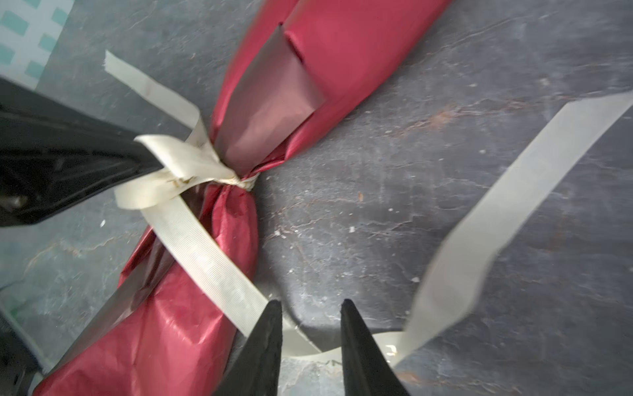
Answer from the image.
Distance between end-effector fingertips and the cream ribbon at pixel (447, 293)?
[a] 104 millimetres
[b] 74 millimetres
a
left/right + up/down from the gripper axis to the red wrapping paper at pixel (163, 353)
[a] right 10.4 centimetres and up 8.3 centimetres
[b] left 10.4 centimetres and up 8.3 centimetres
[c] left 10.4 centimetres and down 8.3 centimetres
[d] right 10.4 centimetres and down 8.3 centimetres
c
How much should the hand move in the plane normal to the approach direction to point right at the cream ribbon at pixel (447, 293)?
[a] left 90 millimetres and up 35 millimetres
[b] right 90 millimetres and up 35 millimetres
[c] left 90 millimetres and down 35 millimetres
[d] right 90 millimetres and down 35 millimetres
d
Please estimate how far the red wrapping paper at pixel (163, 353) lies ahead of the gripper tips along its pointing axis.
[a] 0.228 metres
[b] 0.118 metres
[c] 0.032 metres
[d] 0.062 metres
c
